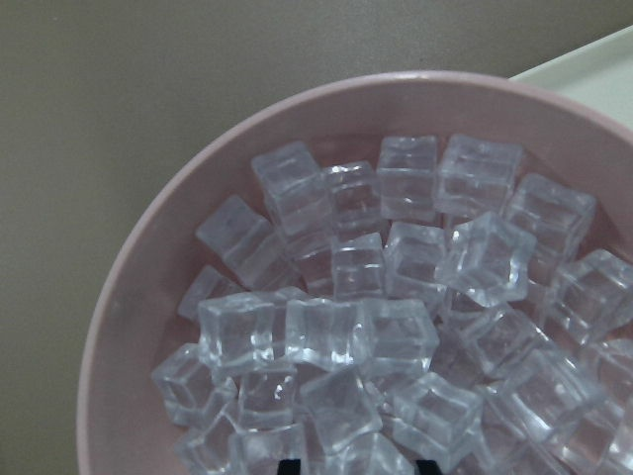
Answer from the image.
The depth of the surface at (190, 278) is 7.0 in.
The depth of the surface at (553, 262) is 6.2 in.
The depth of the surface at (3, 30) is 11.9 in.
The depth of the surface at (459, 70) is 9.3 in.
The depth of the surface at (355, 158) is 6.7 in.
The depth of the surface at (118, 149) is 10.7 in.
